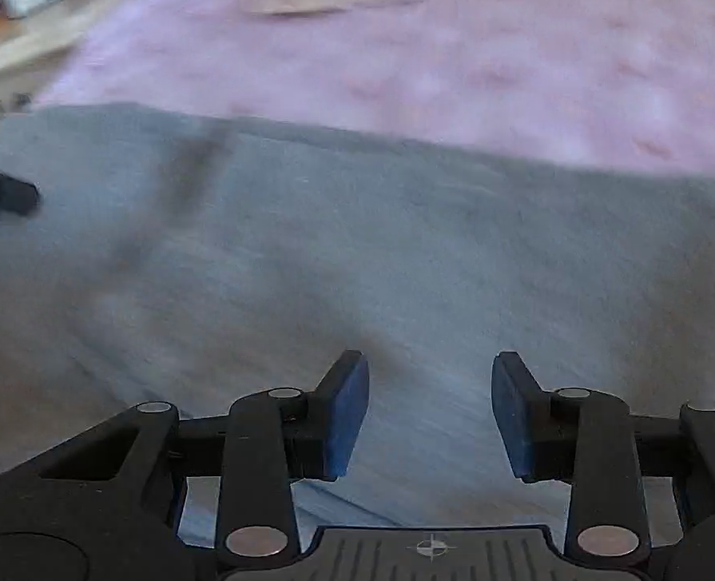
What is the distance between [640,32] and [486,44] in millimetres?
114

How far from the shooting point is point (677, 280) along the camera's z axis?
22.0 cm

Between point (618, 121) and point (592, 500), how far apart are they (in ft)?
0.944

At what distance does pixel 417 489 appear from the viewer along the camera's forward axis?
0.187 metres

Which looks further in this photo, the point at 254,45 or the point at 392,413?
the point at 254,45

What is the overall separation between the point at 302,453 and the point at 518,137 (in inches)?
10.28

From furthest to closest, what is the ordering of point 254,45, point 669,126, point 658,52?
point 254,45 > point 658,52 > point 669,126

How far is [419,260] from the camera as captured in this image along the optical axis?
0.856 feet

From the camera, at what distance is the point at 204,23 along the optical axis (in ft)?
1.859

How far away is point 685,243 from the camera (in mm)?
229

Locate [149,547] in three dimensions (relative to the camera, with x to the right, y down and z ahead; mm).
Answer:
(-23, 28, 59)

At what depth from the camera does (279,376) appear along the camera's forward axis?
0.775 feet

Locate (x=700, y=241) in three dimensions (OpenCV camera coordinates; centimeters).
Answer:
(14.7, -1.9, 22.8)

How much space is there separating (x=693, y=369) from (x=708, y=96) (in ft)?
0.650

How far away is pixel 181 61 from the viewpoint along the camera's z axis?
50.7 cm

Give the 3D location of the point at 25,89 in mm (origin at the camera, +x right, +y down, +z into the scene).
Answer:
(-580, -323, 869)

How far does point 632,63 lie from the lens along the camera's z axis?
33.7 centimetres

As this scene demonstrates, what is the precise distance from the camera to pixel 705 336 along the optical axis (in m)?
0.200

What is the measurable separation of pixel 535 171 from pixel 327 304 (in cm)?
11.8

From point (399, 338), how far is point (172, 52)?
0.434 meters

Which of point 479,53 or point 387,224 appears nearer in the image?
point 387,224

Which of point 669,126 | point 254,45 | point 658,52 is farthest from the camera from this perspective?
point 254,45

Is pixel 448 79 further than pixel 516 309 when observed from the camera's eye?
Yes
